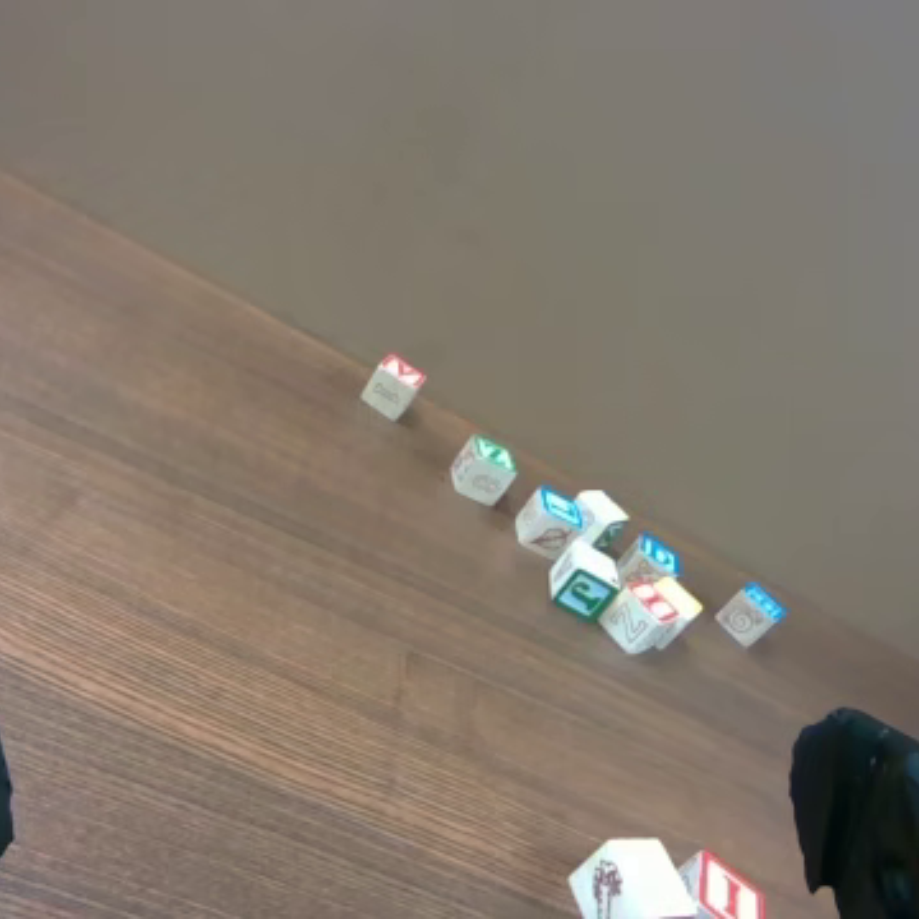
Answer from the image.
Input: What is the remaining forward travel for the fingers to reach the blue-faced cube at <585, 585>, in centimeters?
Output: 33.6 centimeters
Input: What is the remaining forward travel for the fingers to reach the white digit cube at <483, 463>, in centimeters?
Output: 41.1 centimeters
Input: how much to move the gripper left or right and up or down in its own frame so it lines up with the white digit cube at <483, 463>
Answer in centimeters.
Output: 4.2 centimeters right; 16.5 centimeters down
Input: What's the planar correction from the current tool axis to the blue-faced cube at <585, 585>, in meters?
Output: 0.098 meters right; 0.208 meters down
